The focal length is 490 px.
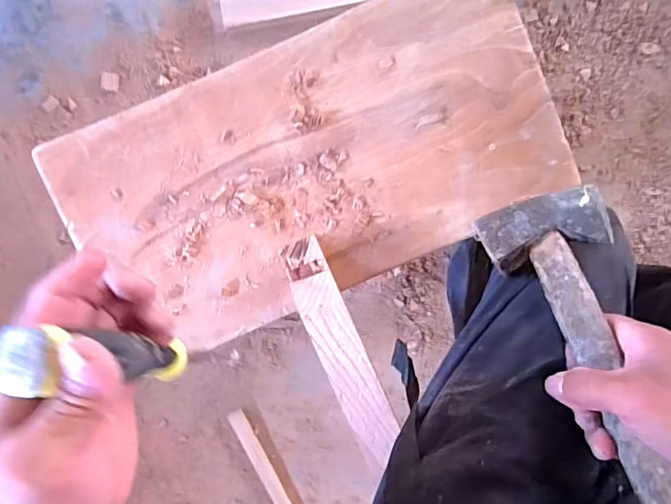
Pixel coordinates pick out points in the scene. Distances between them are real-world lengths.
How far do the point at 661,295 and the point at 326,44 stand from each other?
42.7 centimetres

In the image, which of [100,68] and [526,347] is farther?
[100,68]

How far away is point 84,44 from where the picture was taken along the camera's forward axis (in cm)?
89.4

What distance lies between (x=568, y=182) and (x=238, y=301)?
32.4 cm

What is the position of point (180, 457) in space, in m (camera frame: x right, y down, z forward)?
(-0.327, 0.431, 1.020)

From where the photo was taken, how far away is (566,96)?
0.92 metres

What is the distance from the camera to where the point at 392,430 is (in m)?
0.42

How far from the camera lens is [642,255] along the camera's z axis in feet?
3.13

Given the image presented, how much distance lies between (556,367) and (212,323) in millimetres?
299

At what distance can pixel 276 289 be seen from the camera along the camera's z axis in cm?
47.4

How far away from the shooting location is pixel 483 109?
447 mm

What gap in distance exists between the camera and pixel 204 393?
99.5 centimetres

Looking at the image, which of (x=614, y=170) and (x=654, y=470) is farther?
(x=614, y=170)

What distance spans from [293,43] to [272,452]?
0.82 m

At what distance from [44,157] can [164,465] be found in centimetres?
78.8

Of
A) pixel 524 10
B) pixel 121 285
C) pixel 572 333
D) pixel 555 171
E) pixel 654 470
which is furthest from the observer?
pixel 524 10

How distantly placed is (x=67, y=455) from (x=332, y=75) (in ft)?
1.20

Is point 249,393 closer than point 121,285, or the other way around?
point 121,285

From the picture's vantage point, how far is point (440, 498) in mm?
336

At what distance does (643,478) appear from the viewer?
1.026 ft

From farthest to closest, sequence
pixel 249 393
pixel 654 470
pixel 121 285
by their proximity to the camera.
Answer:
pixel 249 393, pixel 654 470, pixel 121 285

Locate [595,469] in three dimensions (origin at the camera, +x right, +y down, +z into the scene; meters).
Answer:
(0.198, 0.166, 0.381)

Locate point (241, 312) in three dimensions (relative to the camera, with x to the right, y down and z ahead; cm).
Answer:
(-9.1, 5.8, 47.2)
